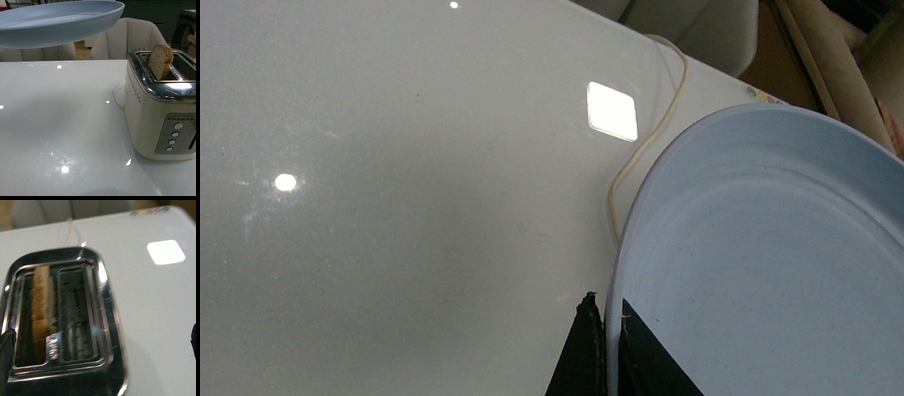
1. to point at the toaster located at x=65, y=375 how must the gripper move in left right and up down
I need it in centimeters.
Left by 1.9 cm, down by 11.6 cm
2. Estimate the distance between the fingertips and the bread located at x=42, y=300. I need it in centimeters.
15.3 cm
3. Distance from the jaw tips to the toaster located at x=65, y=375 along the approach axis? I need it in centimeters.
6.2 cm
